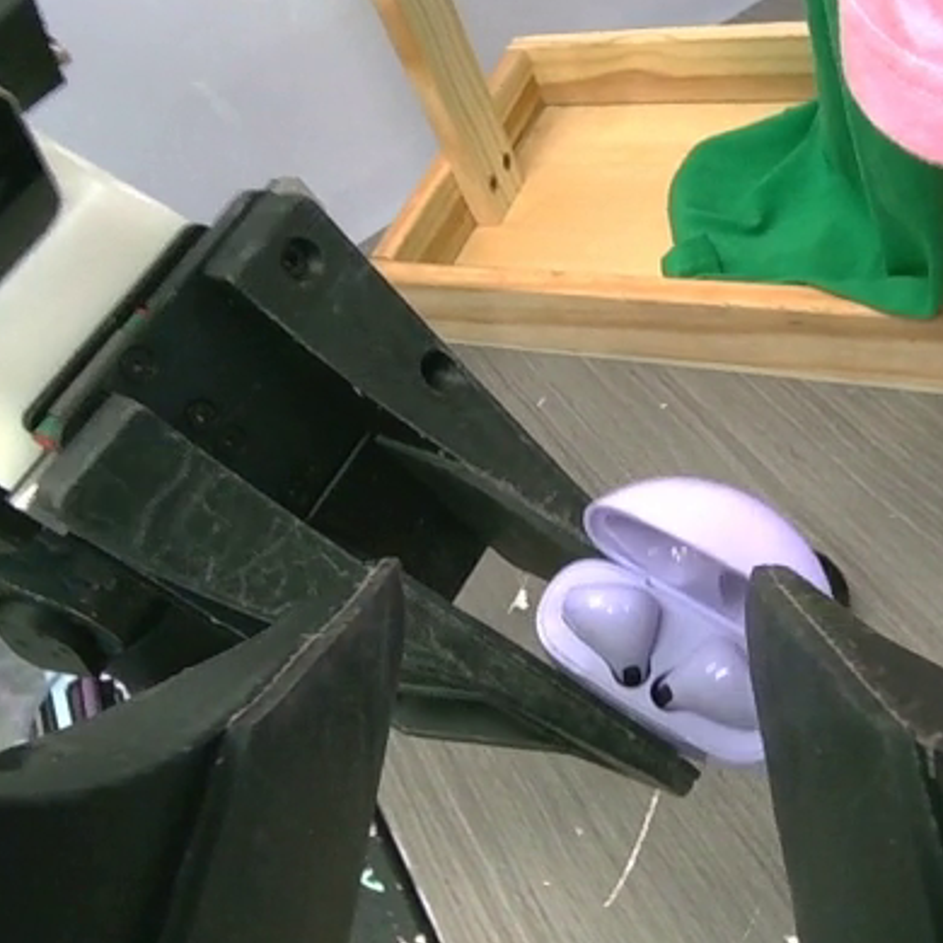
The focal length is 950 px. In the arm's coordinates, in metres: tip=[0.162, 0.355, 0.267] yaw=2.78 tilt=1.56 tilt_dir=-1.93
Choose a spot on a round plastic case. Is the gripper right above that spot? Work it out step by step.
Round plastic case: at (644, 622)
Going straight down, the gripper lands at: (597, 630)
Error right in the picture ≈ 0.007 m
Error up in the picture ≈ 0.002 m
Picture right, in the arm's axes = (cos(yaw), sin(yaw)) = (cos(2.78), sin(2.78)) = (-0.935, 0.354)
Picture up, in the arm's axes = (-sin(yaw), cos(yaw)) = (-0.354, -0.935)
Move = error right × picture right + error up × picture up = 0.007 × (-0.935, 0.354) + 0.002 × (-0.354, -0.935) = (-0.007, 0.001) m
Goal = tip + move = (0.162, 0.355) + (-0.007, 0.001) = (0.155, 0.356) m
Length of the move = √((-0.007)² + 0.001²) = 0.007 m
Lined up (within 0.02 m)? 0.007 < 0.02, so yes
